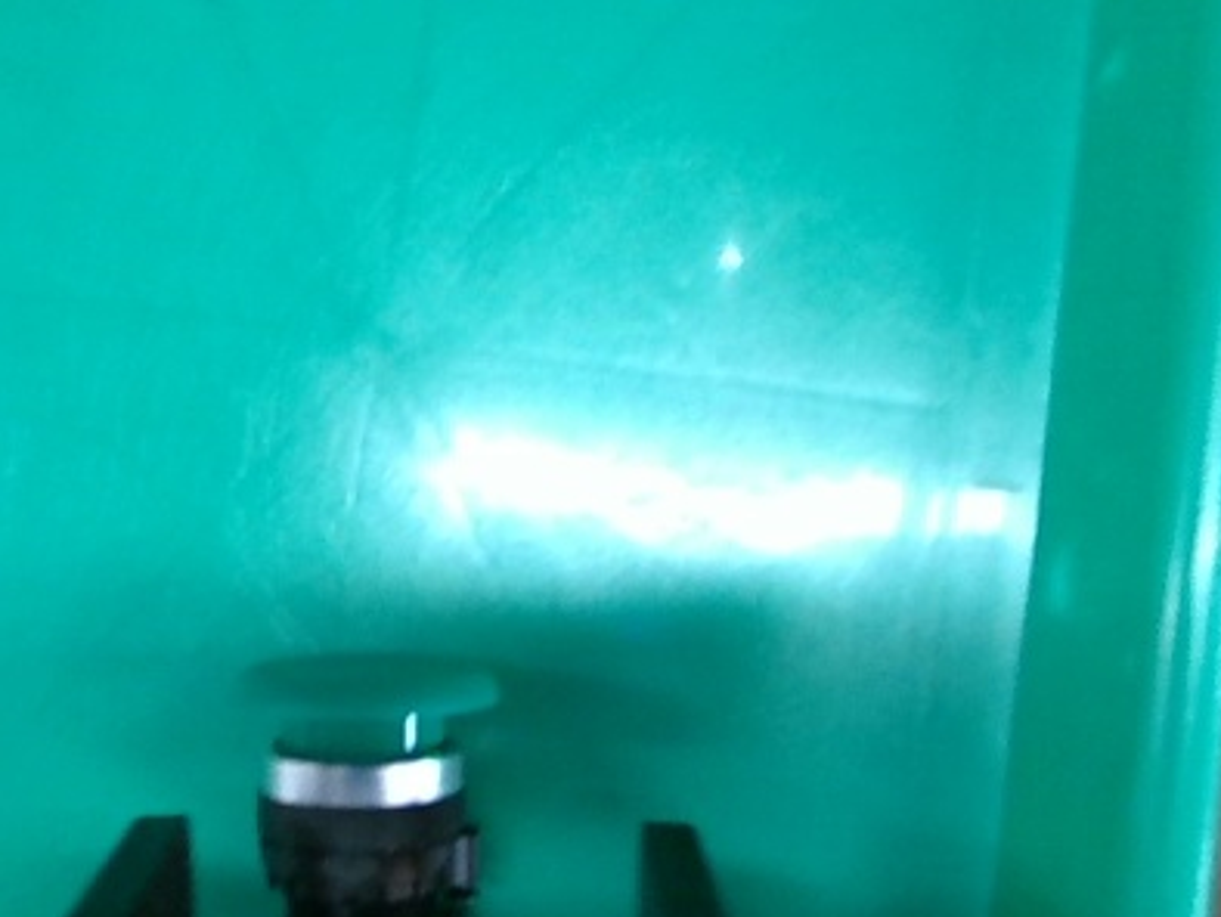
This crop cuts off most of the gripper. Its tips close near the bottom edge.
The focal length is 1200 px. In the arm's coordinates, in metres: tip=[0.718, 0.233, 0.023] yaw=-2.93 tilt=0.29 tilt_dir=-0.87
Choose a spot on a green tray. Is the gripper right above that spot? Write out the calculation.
Green tray: pixel (612, 202)
Going straight down, the gripper lands at: (421, 884)
Offset right in the picture: about 0.027 m
Offset up in the picture: about 0.103 m
Picture right, in the arm's axes = (cos(yaw), sin(yaw)) = (cos(-2.93), sin(-2.93)) = (-0.978, -0.210)
Picture up, in the arm's axes = (-sin(yaw), cos(yaw)) = (0.210, -0.978)
Move = offset right * picture right + offset up * picture up = 0.027 * (-0.978, -0.210) + 0.103 * (0.210, -0.978) = (-0.005, -0.106) m
Target = tip + move = (0.718, 0.233) + (-0.005, -0.106) = (0.713, 0.127) m
Length of the move = sqrt((-0.005)^2 + (-0.106)^2) = 0.106 m
Lined up (within 0.02 m)? 0.106 >= 0.02, so no
